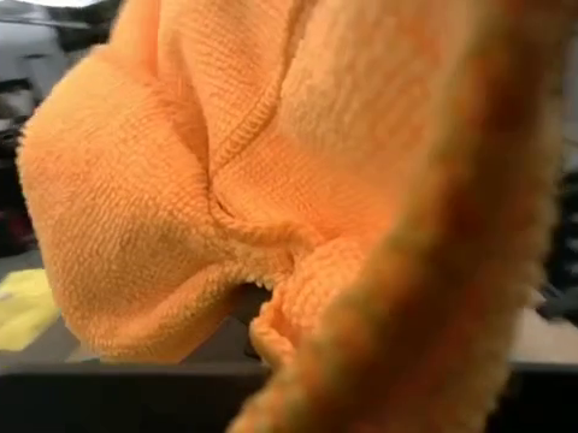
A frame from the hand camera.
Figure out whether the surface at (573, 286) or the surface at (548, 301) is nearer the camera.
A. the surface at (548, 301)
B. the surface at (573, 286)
A. the surface at (548, 301)
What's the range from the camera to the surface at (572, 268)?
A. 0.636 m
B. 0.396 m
A. 0.636 m
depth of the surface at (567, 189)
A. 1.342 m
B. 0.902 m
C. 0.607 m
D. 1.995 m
C. 0.607 m
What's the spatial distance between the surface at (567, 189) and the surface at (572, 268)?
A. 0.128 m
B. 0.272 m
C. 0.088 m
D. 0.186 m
A. 0.128 m
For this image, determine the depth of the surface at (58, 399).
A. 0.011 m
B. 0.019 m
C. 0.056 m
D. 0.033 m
D. 0.033 m
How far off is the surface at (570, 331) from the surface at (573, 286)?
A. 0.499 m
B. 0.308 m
B. 0.308 m
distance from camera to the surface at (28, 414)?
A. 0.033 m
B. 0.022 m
A. 0.033 m
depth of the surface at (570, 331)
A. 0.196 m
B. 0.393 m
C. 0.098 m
B. 0.393 m
